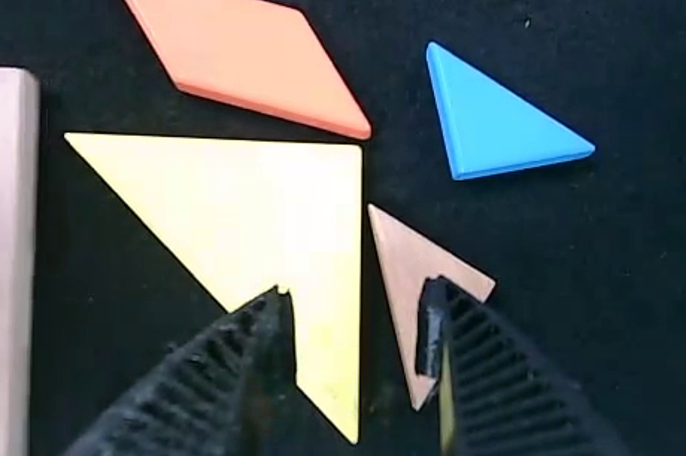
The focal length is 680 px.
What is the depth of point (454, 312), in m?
0.126
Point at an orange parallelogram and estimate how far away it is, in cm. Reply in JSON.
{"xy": [236, 48], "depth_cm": 16.5}
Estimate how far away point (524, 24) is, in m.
0.177
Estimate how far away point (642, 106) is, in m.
0.175
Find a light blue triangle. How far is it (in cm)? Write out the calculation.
Location: (500, 122)
Edge pixels: (459, 179), (513, 93)
Size in the image = √((513 − 459)² + (179 − 93)²) = 102 px
True size ≈ 2.5 cm
Distance from the camera = focal length × true size ÷ size in the image = 680 × 2.5 ÷ 102 = 16.7 cm
